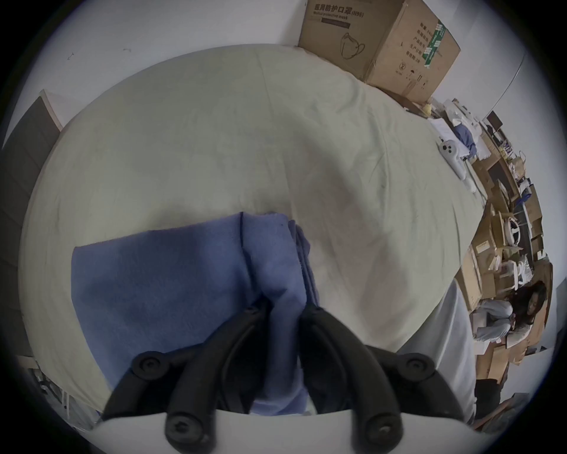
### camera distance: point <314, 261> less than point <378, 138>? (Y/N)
Y

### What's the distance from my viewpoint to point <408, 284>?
0.160 m

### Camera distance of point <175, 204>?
0.152 m

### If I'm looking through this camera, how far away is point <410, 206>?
0.204 m

